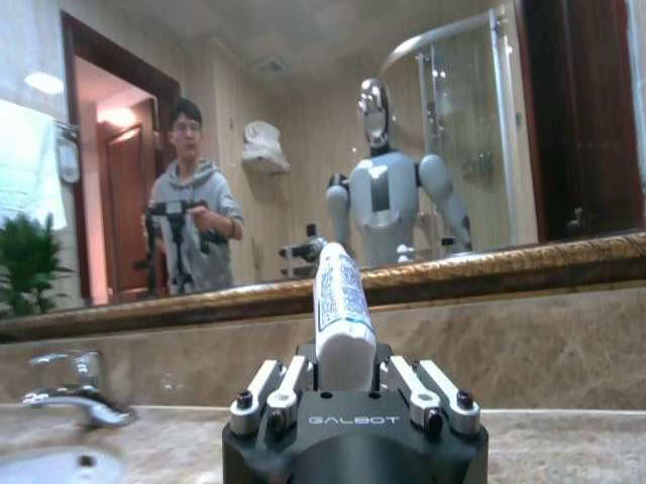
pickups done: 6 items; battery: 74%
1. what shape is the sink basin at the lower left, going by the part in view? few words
Rounded, curved rim
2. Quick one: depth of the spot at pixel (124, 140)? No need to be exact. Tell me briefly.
The spot at pixel (124, 140) lies at roughly 7 ft from the camera.
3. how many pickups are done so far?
6 items have been picked up so far.
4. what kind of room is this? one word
Bathroom
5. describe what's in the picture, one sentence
A black gripper holds a white tube over a stone counter with a sink, and a large mirror behind it reflects a person in a grey hoodie and a humanoid robot.
